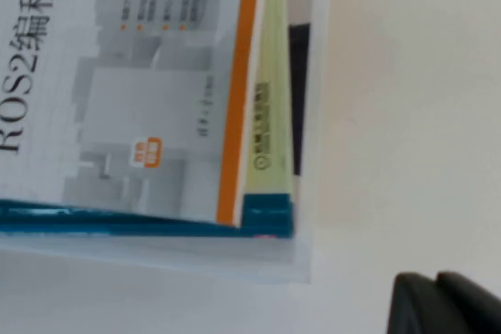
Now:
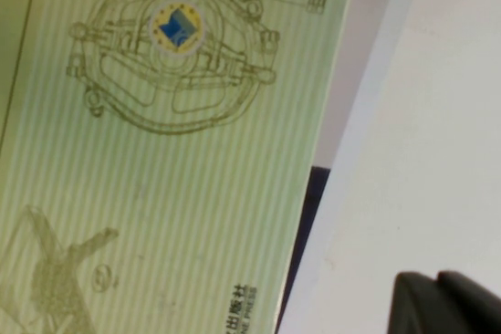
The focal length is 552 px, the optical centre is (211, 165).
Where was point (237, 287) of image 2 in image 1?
[258, 85]
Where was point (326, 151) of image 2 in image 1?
[310, 11]
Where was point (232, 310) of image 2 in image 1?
[257, 100]
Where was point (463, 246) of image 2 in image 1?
[457, 81]
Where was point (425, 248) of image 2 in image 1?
[427, 91]
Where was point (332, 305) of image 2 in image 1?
[364, 151]
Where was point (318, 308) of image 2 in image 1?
[354, 156]
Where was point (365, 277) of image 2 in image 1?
[385, 124]
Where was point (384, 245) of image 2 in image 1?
[393, 97]
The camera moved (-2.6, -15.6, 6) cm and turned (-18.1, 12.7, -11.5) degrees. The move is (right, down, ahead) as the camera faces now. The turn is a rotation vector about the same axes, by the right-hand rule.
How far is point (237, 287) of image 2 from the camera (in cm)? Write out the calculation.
In image 1: (258, 85)
Lens distortion: small
With the camera's turn undone = (258, 85) rotated by (18.1, -12.7, 11.5) degrees = (169, -109)
Shift in y = -109 - 287 = -396 px
Pixels from centre = -109 - 165 = -274 px
Depth = (focal length * move down - pixels from centre * move ahead) / shift = (552 * (-15.6) - (-274) * 6) / (-396) = (-8611.2 - (-1644)) / (-396) = -6967.2 / (-396) = 17.6 cm
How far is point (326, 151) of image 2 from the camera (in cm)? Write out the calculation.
In image 1: (310, 11)
Lens distortion: small
With the camera's turn undone = (310, 11) rotated by (18.1, -12.7, 11.5) degrees = (243, -181)
Shift in y = -181 - 151 = -332 px
Pixels from centre = -181 - 165 = -346 px
Depth = (focal length * move down - pixels from centre * move ahead) / shift = (552 * (-15.6) - (-346) * 6) / (-332) = (-8611.2 - (-2076)) / (-332) = -6535.2 / (-332) = 19.7 cm
